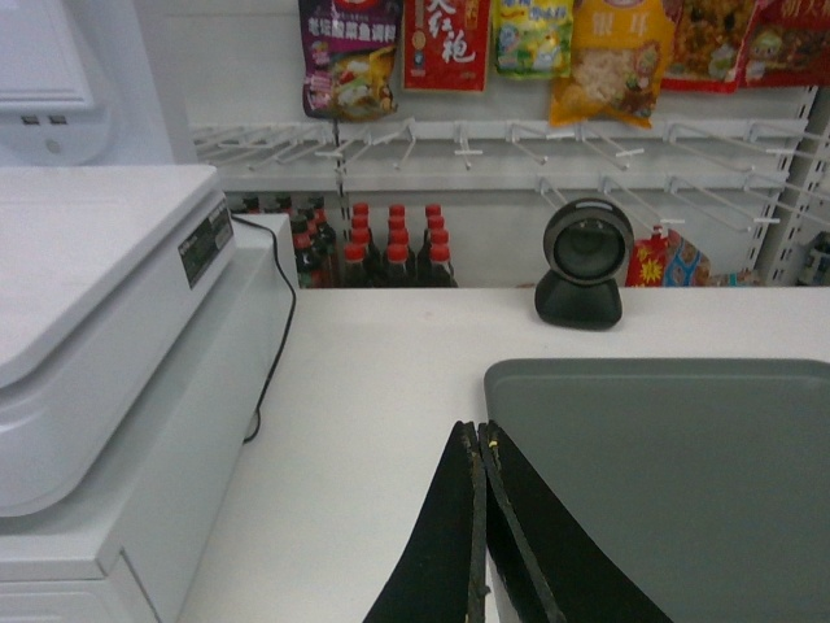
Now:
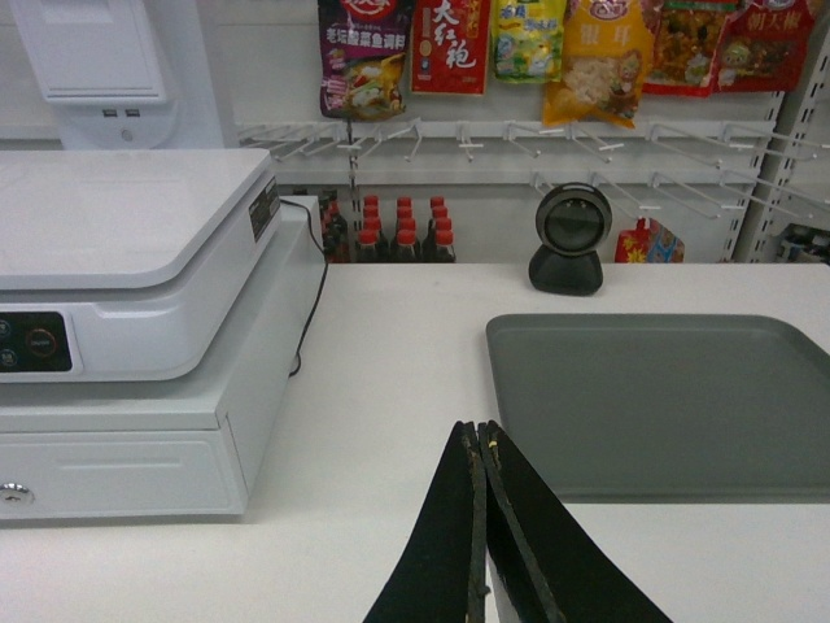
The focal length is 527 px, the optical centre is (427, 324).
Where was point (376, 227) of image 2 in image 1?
[365, 240]
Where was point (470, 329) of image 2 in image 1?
[466, 374]
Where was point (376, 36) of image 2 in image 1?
[364, 28]
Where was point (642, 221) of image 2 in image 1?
[658, 229]
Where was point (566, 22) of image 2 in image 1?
[576, 10]
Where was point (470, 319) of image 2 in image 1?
[466, 362]
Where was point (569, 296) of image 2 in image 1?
[583, 331]
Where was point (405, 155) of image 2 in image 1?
[396, 160]
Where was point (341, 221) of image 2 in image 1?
[329, 230]
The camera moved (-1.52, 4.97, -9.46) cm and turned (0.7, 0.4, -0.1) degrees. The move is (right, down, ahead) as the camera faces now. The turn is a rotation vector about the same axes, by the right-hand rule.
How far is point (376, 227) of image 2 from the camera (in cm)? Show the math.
Match in image 1: (365, 240)
Lens distortion: small
Without the rotation = (365, 240) rotated by (-0.7, -0.4, 0.1) degrees = (362, 246)
Disparity in y = 246 - 227 = 19 px
Pixels from centre = 246 - 324 = -78 px
Depth = (focal length * move down - pixels from centre * move ahead) / disparity = (527 * 4.97 - (-78) * (-9.46)) / 19 = (2619.19 - 737.88) / 19 = 1881.31 / 19 = 99.0 cm
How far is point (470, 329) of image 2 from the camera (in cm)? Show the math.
Match in image 1: (466, 374)
Lens distortion: small
Without the rotation = (466, 374) rotated by (-0.7, -0.4, 0.1) degrees = (462, 381)
Disparity in y = 381 - 329 = 52 px
Pixels from centre = 381 - 324 = 57 px
Depth = (focal length * move down - pixels from centre * move ahead) / disparity = (527 * 4.97 - 57 * (-9.46)) / 52 = (2619.19 - (-539.22)) / 52 = 3158.41 / 52 = 60.7 cm
